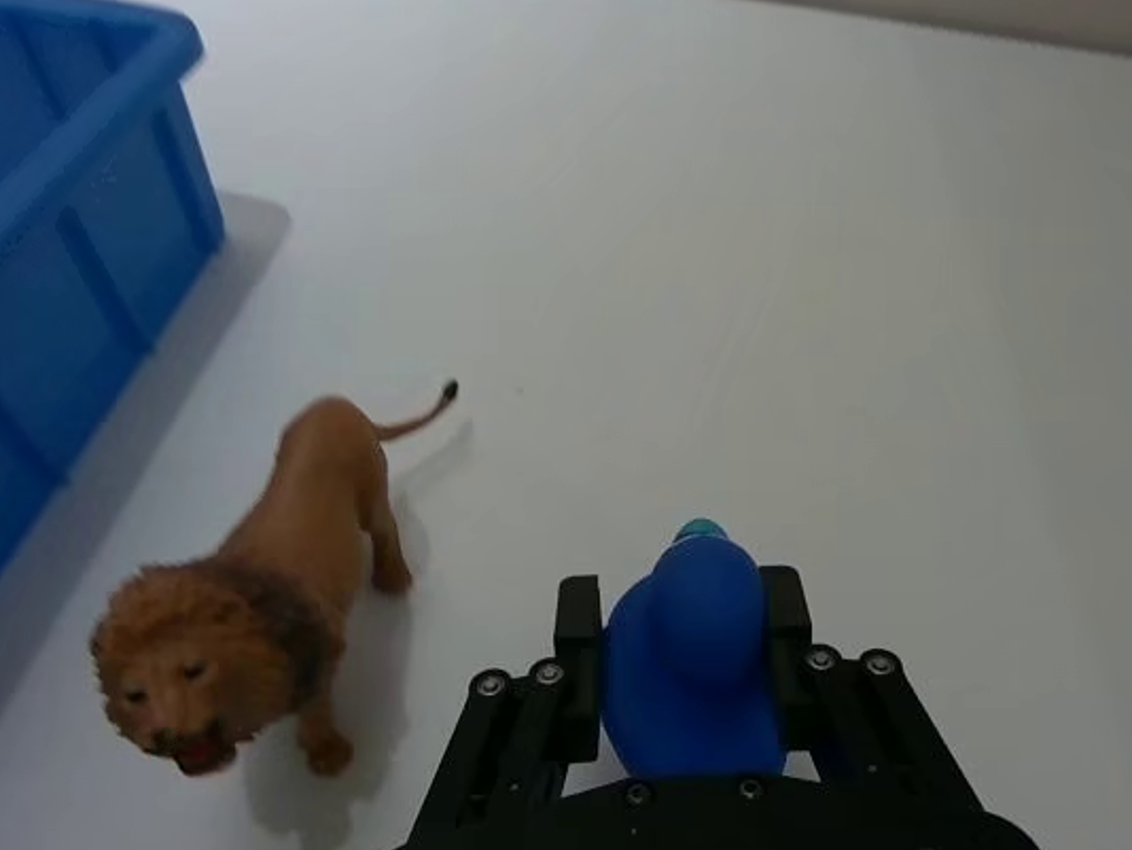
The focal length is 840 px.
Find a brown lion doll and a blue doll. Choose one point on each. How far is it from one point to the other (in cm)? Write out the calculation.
Brown lion doll: pixel (249, 611), depth ~ 13.5 cm
Blue doll: pixel (692, 683), depth ~ 15.3 cm
Offset across the image ~ 7.5 cm
Depth offset = 15.3 - 13.5 = 1.8 cm
Total distance = sqrt(offset across the image**2 + depth offset**2) = sqrt(7.5**2 + 1.8**2) = 7.7 cm
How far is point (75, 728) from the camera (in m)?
0.182
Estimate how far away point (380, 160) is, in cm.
32.7
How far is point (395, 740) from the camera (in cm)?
18.7
